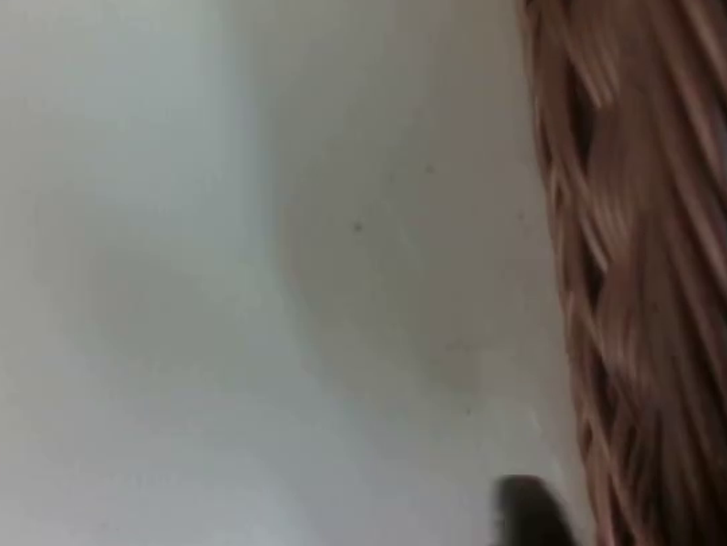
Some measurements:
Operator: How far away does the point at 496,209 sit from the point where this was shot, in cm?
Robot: 15.6 centimeters
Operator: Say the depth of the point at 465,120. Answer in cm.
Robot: 15.4 centimeters
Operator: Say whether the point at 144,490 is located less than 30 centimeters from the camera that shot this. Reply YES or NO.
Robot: YES
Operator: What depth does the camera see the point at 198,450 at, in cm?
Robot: 14.2 centimeters
